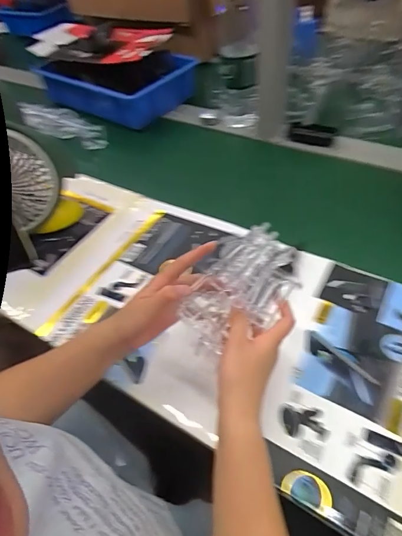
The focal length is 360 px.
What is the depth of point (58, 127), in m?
0.889
